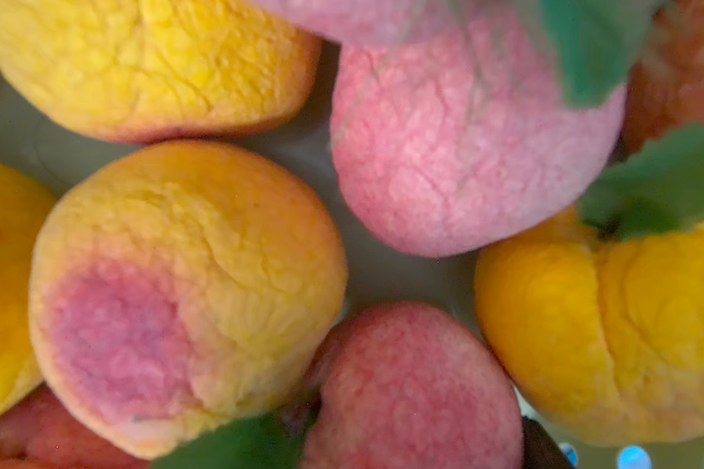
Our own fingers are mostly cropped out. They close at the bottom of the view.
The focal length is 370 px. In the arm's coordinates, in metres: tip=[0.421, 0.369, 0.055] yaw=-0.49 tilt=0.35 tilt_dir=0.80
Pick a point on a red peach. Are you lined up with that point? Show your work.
Red peach: pixel (409, 422)
Spot straight below the gripper: (401, 443)
Gap right in the picture ≈ -0.001 m
Gap up in the picture ≈ 0.021 m
Picture right, in the arm's axes = (cos(yaw), sin(yaw)) = (cos(-0.49), sin(-0.49)) = (0.882, -0.471)
Picture up, in the arm's axes = (-sin(yaw), cos(yaw)) = (0.471, 0.882)
Move = gap right · picture right + gap up · picture up = -0.001 · (0.882, -0.471) + 0.021 · (0.471, 0.882) = (0.009, 0.019) m
Target = tip + move = (0.421, 0.369) + (0.009, 0.019) = (0.430, 0.388) m
Distance to move = √(0.009² + 0.019²) = 0.021 m
Lined up (within 0.02 m)? 0.021 ≥ 0.02, so no
